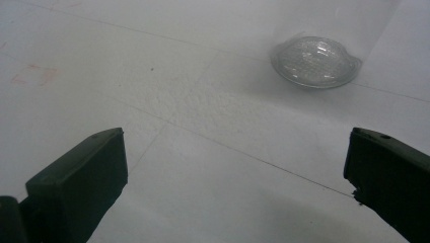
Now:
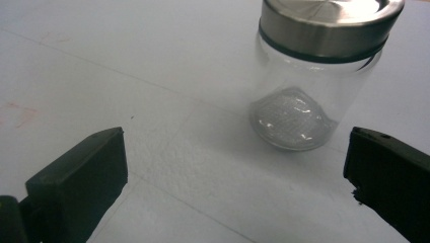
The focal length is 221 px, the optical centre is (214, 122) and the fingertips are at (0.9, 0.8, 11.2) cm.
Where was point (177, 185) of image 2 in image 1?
[204, 126]
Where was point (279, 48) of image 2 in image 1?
out of view
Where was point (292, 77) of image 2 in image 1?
[313, 20]
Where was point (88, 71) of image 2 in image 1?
[103, 31]
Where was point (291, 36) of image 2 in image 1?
out of view
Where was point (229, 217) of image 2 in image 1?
[259, 150]
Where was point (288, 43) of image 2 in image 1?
out of view
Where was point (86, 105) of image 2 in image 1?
[105, 62]
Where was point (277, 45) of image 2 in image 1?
out of view
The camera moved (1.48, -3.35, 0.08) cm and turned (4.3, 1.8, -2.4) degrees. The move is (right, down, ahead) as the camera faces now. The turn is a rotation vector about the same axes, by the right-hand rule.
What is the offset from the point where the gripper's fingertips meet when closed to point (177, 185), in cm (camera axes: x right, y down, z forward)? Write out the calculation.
In image 1: (204, 126)
Lens distortion: small
Corrected for the turn = (204, 126) rotated by (-4.3, -1.8, 2.4) degrees = (196, 142)
Shift in y = 142 - 185 = -43 px
Pixels from centre = 142 - 122 = 20 px
Depth = (focal length * move down - pixels from centre * move ahead) / shift = (221 * (-3.35) - 20 * 0.08) / (-43) = (-740.35 - 1.6) / (-43) = -741.95 / (-43) = 17.3 cm
Right of the camera = (x - centre x) * depth / focal length = (177 - 214) * 17.3 / 221 = -2.9 cm
Down from the camera = (y - centre y) * depth / focal length = (185 - 122) * 17.3 / 221 = 4.9 cm
Offset = (right, down, depth) - fingertips = (-2.9, 4.9, 17.3) - (0.9, 0.8, 11.2) = (-3.8, 4.1, 6.1) cm
Between the fingers? no
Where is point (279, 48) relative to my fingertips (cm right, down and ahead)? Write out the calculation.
In image 1: out of view, so can't triangulate
Depth: about 12.7 cm
Right of the camera = (x - centre x) * depth / focal length = (279 - 214) * 12.7 / 221 = 3.7 cm
Down from the camera = (y - centre y) * depth / focal length = (48 - 122) * 12.7 / 221 = -4.3 cm
Offset = (right, down, depth) - fingertips = (3.7, -4.3, 12.7) - (0.9, 0.8, 11.2) = (2.8, -5.1, 1.5) cm
Between the fingers? no
